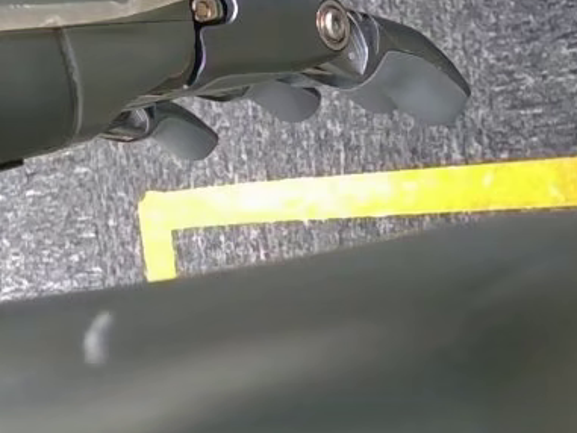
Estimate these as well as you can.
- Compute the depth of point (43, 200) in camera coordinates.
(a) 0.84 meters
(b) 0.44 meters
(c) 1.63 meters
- a
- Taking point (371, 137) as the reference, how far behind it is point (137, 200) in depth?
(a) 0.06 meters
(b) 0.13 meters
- b
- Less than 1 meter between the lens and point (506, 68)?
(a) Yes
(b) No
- a
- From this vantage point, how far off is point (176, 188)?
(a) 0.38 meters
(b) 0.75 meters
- b
